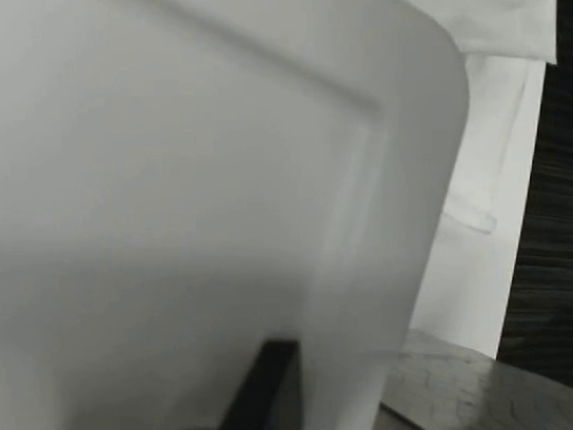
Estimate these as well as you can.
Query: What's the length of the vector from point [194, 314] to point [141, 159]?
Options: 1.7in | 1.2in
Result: 1.2in
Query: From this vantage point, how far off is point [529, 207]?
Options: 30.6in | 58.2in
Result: 58.2in
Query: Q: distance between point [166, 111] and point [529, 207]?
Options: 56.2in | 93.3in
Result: 56.2in
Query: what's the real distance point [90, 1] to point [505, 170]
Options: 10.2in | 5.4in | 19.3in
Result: 10.2in
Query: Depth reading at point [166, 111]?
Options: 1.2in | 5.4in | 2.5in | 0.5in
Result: 5.4in
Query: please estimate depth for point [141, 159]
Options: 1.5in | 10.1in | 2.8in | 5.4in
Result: 5.4in
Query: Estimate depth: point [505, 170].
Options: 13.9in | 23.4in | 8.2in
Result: 13.9in
